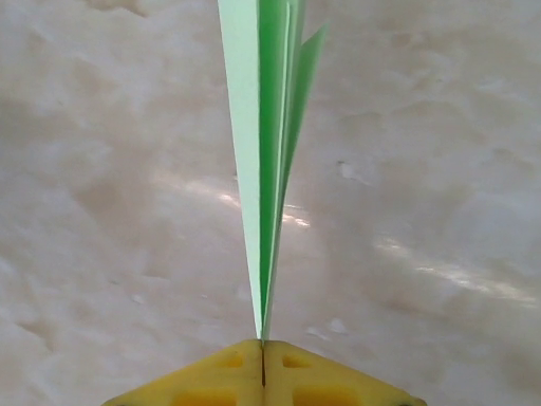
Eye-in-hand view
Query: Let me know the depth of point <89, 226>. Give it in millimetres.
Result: Relative to the camera, point <89, 226> sits at a depth of 220 millimetres.
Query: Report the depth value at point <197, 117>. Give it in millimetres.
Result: From the look of it, point <197, 117> is 214 millimetres from the camera.
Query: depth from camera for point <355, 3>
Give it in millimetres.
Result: Point <355, 3> appears at a camera distance of 204 millimetres.
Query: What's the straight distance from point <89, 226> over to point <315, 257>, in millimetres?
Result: The direct distance between point <89, 226> and point <315, 257> works out to 121 millimetres.
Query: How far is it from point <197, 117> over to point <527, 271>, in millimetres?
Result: Measured point to point, point <197, 117> and point <527, 271> are 170 millimetres apart.
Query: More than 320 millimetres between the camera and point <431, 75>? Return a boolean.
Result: False
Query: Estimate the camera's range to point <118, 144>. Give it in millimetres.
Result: Point <118, 144> sits 220 millimetres from the camera.
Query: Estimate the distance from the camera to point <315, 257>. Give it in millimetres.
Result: The scene depth at point <315, 257> is 199 millimetres.
